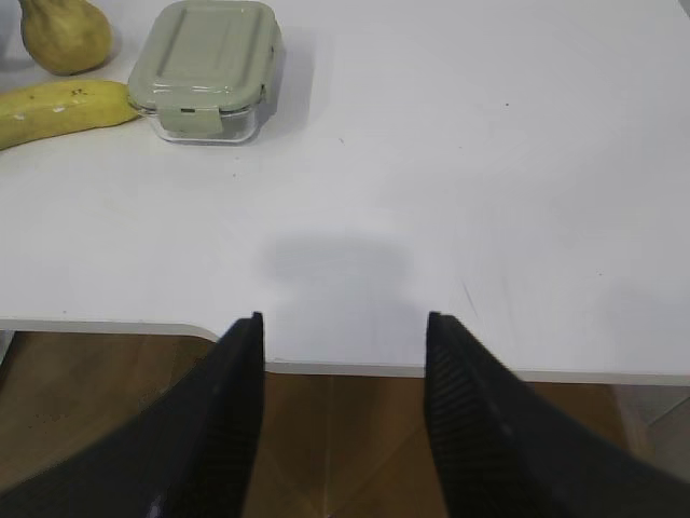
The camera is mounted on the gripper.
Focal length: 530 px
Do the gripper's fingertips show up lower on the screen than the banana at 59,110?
Yes.

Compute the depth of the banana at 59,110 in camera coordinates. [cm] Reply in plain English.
The banana at 59,110 sits about 43 centimetres away.

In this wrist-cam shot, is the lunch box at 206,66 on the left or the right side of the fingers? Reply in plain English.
My answer: left.

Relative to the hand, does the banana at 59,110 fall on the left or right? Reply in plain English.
Going by the photo, left.

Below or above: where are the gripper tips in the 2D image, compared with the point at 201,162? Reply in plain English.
In the 2D image, the gripper tips are below the point at 201,162.

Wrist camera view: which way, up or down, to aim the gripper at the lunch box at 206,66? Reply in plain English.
Should be up.

